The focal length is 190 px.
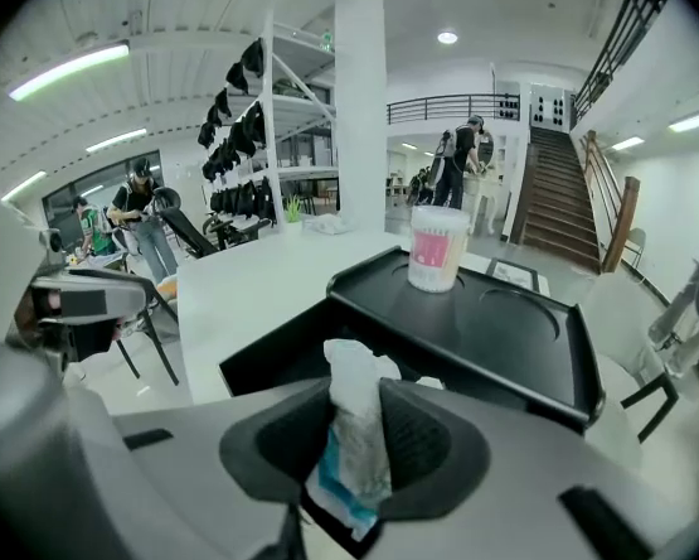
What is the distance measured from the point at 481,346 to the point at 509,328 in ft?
0.13

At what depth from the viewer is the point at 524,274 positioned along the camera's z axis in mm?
326

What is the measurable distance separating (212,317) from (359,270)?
25.5cm

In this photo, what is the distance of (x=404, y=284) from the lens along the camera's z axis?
0.20 metres

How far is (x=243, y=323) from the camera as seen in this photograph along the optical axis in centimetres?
26.0

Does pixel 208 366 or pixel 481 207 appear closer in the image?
pixel 208 366

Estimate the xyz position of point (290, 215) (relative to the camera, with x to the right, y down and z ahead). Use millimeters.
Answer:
(-206, -226, 633)

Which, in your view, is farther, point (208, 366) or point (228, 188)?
point (228, 188)

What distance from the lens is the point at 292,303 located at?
302 millimetres

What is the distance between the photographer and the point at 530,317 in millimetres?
136

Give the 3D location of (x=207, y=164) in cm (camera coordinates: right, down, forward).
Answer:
(-176.4, -143.4, 186.5)

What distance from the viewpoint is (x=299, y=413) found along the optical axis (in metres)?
0.07

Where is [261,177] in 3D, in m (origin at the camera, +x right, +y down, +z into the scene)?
(-0.533, -0.620, 1.025)

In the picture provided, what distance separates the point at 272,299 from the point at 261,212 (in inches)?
36.41

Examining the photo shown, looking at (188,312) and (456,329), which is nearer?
(456,329)

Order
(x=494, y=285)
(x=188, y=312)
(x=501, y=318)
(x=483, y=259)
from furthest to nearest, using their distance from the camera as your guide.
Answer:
(x=483, y=259)
(x=188, y=312)
(x=494, y=285)
(x=501, y=318)

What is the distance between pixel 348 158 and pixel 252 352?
1.31 meters

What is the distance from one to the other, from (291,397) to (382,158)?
4.664 ft

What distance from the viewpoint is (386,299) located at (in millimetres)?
177

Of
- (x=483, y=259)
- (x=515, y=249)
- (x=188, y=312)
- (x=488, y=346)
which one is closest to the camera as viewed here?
(x=488, y=346)

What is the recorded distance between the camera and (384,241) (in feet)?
1.80

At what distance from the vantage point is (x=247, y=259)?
0.49m

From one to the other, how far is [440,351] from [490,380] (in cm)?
4.0
